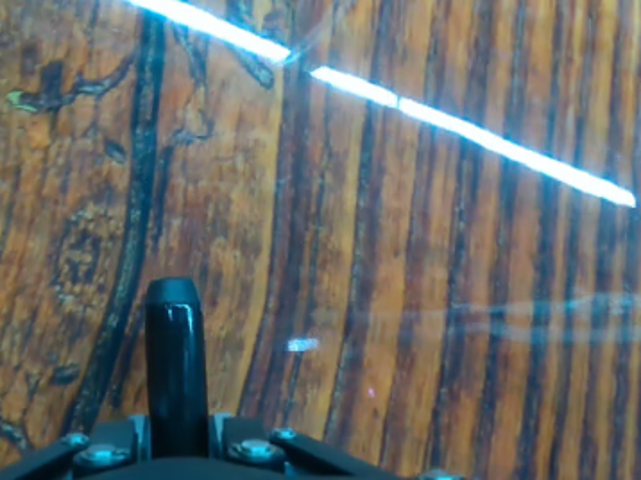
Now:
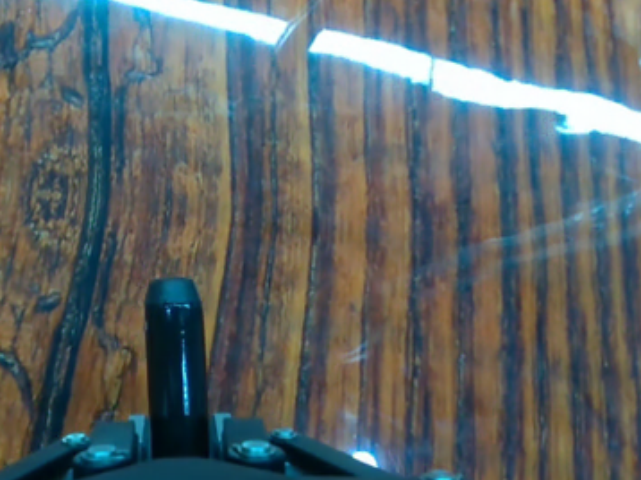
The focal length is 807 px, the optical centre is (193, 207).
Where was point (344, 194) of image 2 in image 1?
[381, 292]
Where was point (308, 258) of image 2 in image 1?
[338, 356]
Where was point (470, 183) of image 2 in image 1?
[506, 295]
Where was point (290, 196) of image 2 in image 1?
[327, 287]
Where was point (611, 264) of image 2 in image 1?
[629, 394]
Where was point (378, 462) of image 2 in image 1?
out of view
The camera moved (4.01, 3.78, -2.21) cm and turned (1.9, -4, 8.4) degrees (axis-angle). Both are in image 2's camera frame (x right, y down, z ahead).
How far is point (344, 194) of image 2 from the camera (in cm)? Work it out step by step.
Match in image 1: (381, 292)
Lens distortion: small
Without the rotation = (381, 292) rotated by (-1.9, 4, -8.4) degrees = (455, 288)
Shift in x = 455 − 344 = 111 px
Pixels from centre = 455 − 193 = 262 px
Depth = (focal length × move right − pixels from centre × move ahead) / shift = (807 × 4.01 − 262 × (-2.21)) / 111 = (3236.07 − (-579.02)) / 111 = 3815.09 / 111 = 34.4 cm
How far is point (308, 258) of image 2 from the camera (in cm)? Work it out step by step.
Match in image 1: (338, 356)
Lens distortion: small
Without the rotation = (338, 356) rotated by (-1.9, 4, -8.4) degrees = (421, 359)
Shift in x = 421 − 308 = 113 px
Pixels from centre = 421 − 193 = 228 px
Depth = (focal length × move right − pixels from centre × move ahead) / shift = (807 × 4.01 − 228 × (-2.21)) / 113 = (3236.07 − (-503.88)) / 113 = 3739.95 / 113 = 33.1 cm
